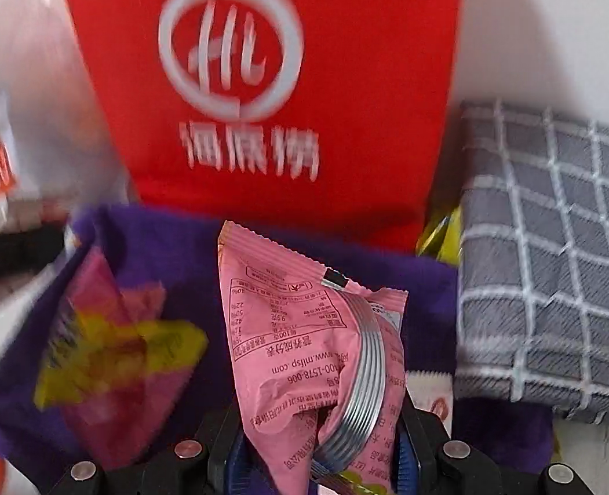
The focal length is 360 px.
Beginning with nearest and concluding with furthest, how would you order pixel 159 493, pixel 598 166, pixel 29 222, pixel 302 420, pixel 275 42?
pixel 159 493 → pixel 302 420 → pixel 29 222 → pixel 275 42 → pixel 598 166

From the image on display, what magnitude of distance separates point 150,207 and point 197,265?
6.4cm

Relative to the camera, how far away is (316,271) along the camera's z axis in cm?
10.9

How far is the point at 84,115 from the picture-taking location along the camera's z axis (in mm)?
242

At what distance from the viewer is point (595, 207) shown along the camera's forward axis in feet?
0.642

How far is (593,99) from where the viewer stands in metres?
0.209

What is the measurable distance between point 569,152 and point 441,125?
0.142 m

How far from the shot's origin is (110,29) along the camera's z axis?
0.162 meters

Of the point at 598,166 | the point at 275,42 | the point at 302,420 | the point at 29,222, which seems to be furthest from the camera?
the point at 598,166

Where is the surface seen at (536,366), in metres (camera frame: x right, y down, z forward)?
(0.110, 0.054, 0.137)

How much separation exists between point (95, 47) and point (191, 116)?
87 millimetres

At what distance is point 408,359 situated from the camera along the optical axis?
7.64 inches

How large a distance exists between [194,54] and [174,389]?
0.185 metres

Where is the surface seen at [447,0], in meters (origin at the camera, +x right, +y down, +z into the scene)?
(0.058, -0.108, 0.117)

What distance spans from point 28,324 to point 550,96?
44.3 centimetres

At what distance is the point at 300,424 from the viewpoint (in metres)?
0.076

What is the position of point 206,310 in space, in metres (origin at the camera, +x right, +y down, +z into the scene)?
(-0.067, 0.041, 0.233)

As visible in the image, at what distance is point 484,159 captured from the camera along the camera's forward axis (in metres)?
0.218

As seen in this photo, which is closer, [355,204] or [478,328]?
[478,328]

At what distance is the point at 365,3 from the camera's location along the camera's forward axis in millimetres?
128

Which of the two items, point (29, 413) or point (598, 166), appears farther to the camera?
point (598, 166)

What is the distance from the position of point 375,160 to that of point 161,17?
0.474ft

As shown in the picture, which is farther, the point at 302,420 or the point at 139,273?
the point at 139,273
